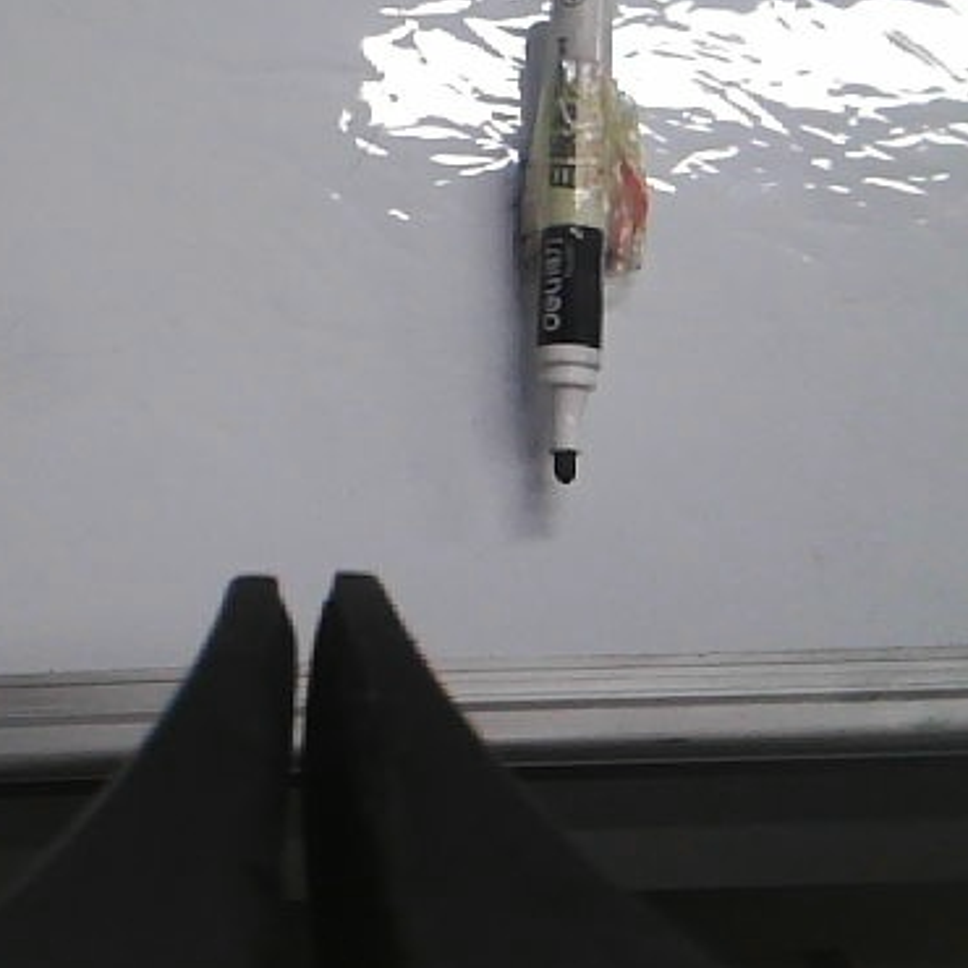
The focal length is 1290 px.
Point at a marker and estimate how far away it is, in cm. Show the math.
Location: (566, 181)
Edge pixels: (523, 195), (606, 200)
Apparent size = √((606 - 523)² + (200 - 195)²) = 83 px
Real size ≈ 2.0 cm
Distance = focal length × real size / apparent size = 1290 × 2.0 / 83 = 31.1 cm
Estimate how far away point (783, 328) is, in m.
0.312
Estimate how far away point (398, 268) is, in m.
0.316
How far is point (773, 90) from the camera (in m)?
0.332
